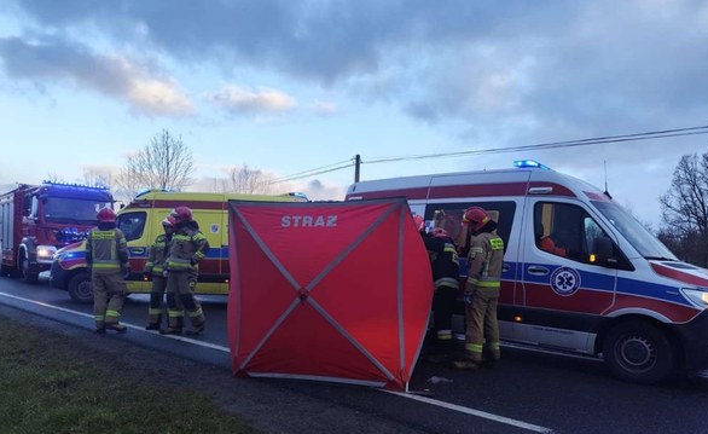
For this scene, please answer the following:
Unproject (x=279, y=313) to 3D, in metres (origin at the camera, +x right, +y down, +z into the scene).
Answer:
(-0.77, 1.00, 5.98)

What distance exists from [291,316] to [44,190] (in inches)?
498

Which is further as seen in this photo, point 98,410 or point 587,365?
point 587,365

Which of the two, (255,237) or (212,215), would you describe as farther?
(212,215)

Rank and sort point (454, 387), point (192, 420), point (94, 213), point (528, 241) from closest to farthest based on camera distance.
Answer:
1. point (192, 420)
2. point (454, 387)
3. point (528, 241)
4. point (94, 213)

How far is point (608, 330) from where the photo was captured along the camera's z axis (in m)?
6.57

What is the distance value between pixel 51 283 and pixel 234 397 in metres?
8.48

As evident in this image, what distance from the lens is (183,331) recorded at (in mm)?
8824

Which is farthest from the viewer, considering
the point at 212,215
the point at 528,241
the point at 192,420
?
the point at 212,215

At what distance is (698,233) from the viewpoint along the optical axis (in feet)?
125

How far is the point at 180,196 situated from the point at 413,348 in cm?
818

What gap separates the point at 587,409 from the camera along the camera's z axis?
5.42m

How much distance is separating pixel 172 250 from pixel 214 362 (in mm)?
2308

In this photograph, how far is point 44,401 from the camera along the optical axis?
194 inches

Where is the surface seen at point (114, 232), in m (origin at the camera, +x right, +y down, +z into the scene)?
(-3.69, 0.24, 8.88)

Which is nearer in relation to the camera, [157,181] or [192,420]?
[192,420]

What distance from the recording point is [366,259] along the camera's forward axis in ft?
19.1

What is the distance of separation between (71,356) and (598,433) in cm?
563

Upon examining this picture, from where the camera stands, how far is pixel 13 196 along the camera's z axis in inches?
692

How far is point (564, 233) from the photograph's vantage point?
698cm

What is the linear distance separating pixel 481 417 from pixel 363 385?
1.32 meters

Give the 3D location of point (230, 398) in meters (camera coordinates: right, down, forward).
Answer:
(-1.18, 1.72, 5.47)

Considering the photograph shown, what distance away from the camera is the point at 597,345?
6623mm
